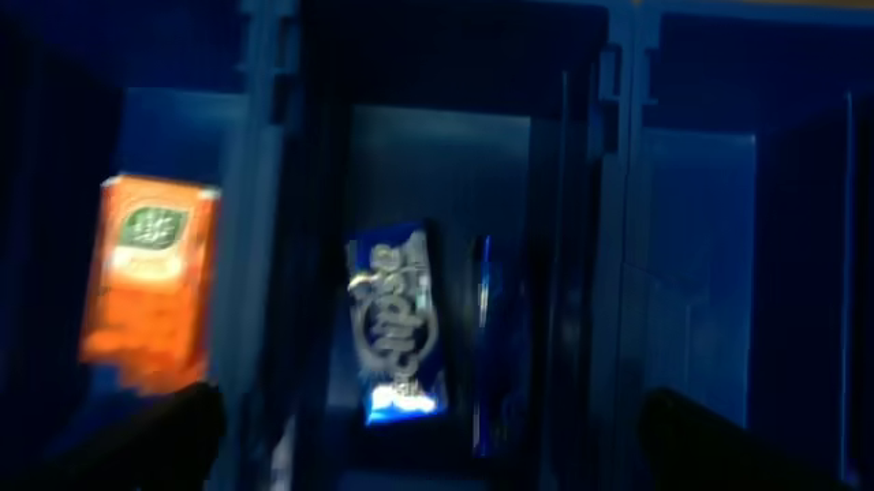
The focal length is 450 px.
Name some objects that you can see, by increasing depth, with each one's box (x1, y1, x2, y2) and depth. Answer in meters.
1. orange candy box: [81, 175, 218, 394], 0.150 m
2. blue snack packet: [474, 237, 533, 457], 0.159 m
3. blue snack packet: [347, 224, 448, 424], 0.170 m
4. blue plastic bin: [0, 0, 246, 476], 0.175 m
5. blue plastic bin: [619, 3, 874, 477], 0.197 m
6. blue plastic bin: [247, 0, 630, 490], 0.198 m

